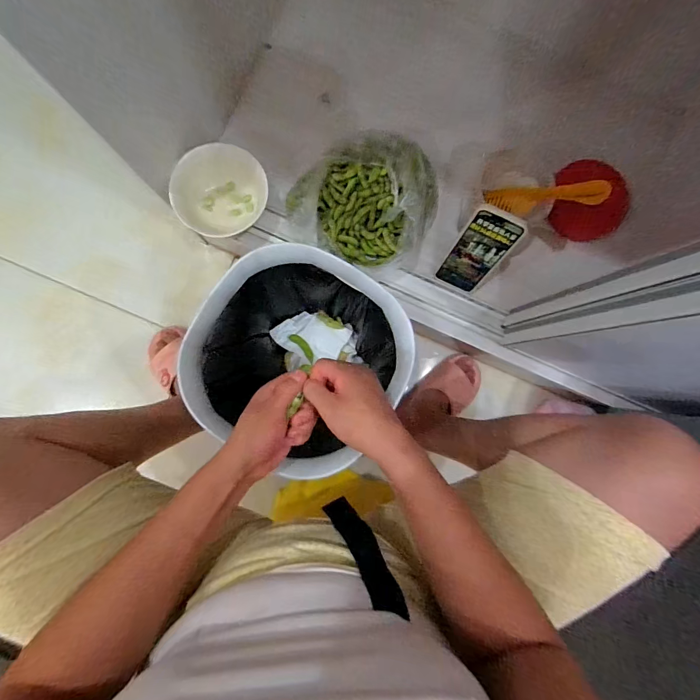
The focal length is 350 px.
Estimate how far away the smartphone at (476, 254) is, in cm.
56.4
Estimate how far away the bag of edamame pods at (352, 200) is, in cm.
59.1
